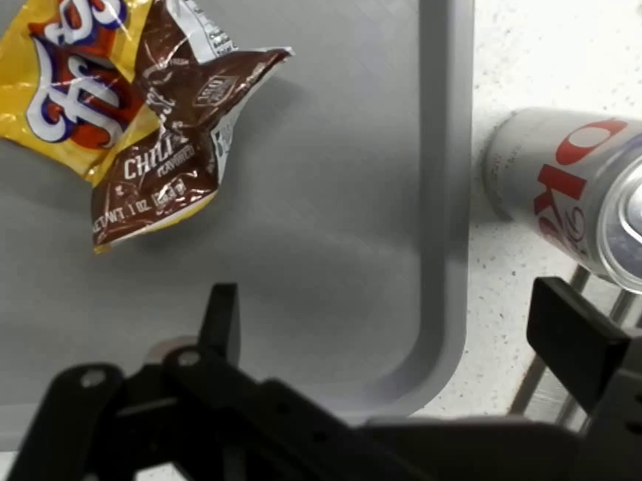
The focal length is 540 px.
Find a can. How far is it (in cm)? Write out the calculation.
Location: (629, 188)
Edge pixels: (607, 279), (630, 118)
Size in pixels = sqrt((630 - 607)^2 + (279 - 118)^2) = 163 px
Actual size ≈ 5.5 cm
Depth = focal length * actual size / size in pixels = 540 * 5.5 / 163 = 18.2 cm
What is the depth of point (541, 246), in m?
0.28
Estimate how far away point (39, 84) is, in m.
0.24
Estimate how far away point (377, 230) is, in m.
0.28
